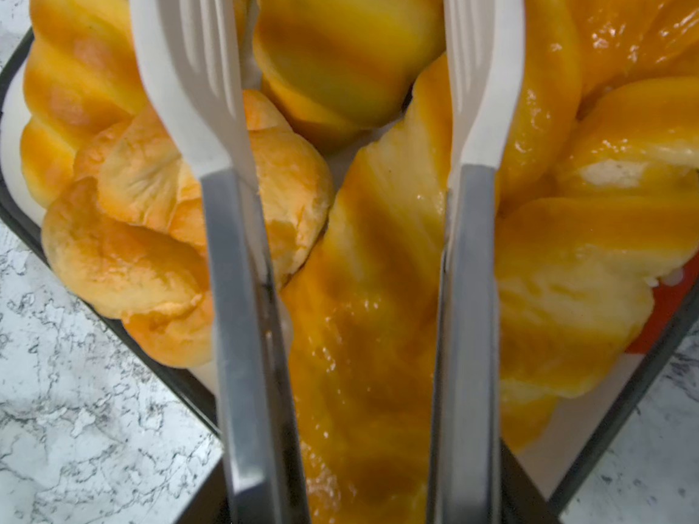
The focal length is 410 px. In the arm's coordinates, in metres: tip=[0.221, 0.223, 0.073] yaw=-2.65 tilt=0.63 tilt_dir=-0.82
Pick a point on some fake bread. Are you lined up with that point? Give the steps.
Fake bread: pixel (348, 5)
Where the gripper would land if it went straight down: (381, 406)
Error right in the image ≈ -0.007 m
Error up in the image ≈ 0.109 m
Image right, in the arm's axes = (cos(yaw), sin(yaw)) = (cos(-2.65), sin(-2.65)) = (-0.882, -0.472)
Image up, in the arm's axes = (-sin(yaw), cos(yaw)) = (0.472, -0.882)
Move = error right × image right + error up × image up = -0.007 × (-0.882, -0.472) + 0.109 × (0.472, -0.882) = (0.058, -0.093) m
Goal = tip + move = (0.221, 0.223) + (0.058, -0.093) = (0.279, 0.130) m
Distance to move = √(0.058² + (-0.093)²) = 0.110 m
Lined up (within 0.02 m)? 0.110 ≥ 0.02, so no
